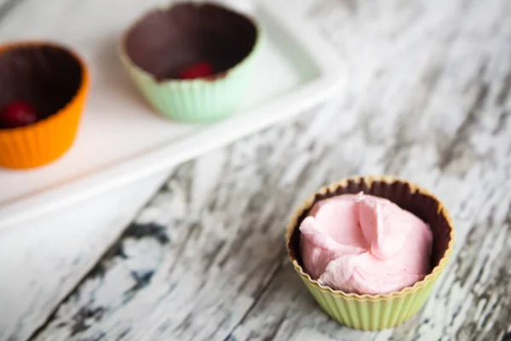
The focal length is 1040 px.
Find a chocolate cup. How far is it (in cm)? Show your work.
Pixel: (392, 193)
Opposite edges: (296, 212), (450, 217)
Apparent size = √((450 − 296)² + (217 − 212)²) = 154 px
Physical size ≈ 6.4 cm
Distance = focal length × physical size ÷ apparent size = 1040 × 6.4 ÷ 154 = 43.2 cm
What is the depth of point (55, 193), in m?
0.474
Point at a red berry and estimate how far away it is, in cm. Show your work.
Pixel: (197, 71)
Opposite edges: (179, 75), (212, 67)
Apparent size = √((212 − 179)² + (75 − 67)²) = 34 px
Physical size ≈ 1.7 cm
Distance = focal length × physical size ÷ apparent size = 1040 × 1.7 ÷ 34 = 52.0 cm
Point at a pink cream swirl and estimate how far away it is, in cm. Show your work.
Pixel: (364, 245)
Opposite edges: (301, 235), (429, 254)
Apparent size = √((429 − 301)² + (254 − 235)²) = 129 px
Physical size ≈ 5.1 cm
Distance = focal length × physical size ÷ apparent size = 1040 × 5.1 ÷ 129 = 41.1 cm
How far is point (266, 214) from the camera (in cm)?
47.3
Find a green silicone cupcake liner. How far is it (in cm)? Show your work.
Pixel: (380, 303)
Opposite edges: (342, 323), (416, 185)
Apparent size = √((416 − 342)² + (323 − 185)²) = 157 px
Physical size ≈ 6.3 cm
Distance = focal length × physical size ÷ apparent size = 1040 × 6.3 ÷ 157 = 41.7 cm
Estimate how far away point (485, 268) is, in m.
0.440
